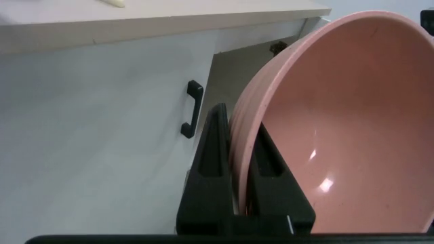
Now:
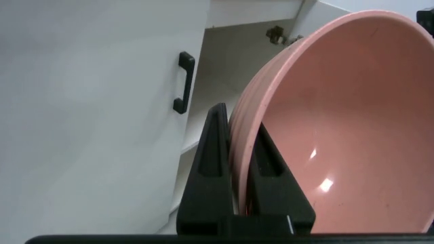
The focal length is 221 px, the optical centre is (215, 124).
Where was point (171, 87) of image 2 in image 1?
[179, 112]
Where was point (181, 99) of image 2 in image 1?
[189, 124]
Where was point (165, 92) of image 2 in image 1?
[174, 117]
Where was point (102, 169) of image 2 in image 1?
[112, 194]
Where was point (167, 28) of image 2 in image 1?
[177, 61]
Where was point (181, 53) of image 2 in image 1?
[189, 82]
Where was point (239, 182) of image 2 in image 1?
on the gripper
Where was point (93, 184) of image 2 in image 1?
[104, 209]
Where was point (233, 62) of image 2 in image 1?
[236, 74]
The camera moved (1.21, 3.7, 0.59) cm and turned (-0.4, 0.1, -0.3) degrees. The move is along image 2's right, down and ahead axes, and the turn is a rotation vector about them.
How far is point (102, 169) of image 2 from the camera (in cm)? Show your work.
Same point in image 1: (112, 194)
Lens distortion: small
Without the rotation = (112, 194) rotated by (0.4, -0.1, 0.3) degrees = (111, 192)
Shift in y = 192 - 169 = 23 px
Pixels from centre = 192 - 124 = 68 px
Depth = (focal length * move down - pixels from centre * move ahead) / shift = (221 * 3.7 - 68 * 0.59) / 23 = (817.7 - 40.12) / 23 = 777.58 / 23 = 33.8 cm
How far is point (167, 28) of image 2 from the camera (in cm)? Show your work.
Same point in image 1: (177, 61)
Lens distortion: small
Without the rotation = (177, 61) rotated by (0.4, -0.1, 0.3) degrees = (177, 59)
Shift in y = 59 - 28 = 31 px
Pixels from centre = 59 - 124 = -65 px
Depth = (focal length * move down - pixels from centre * move ahead) / shift = (221 * 3.7 - (-65) * 0.59) / 31 = (817.7 - (-38.35)) / 31 = 856.05 / 31 = 27.6 cm
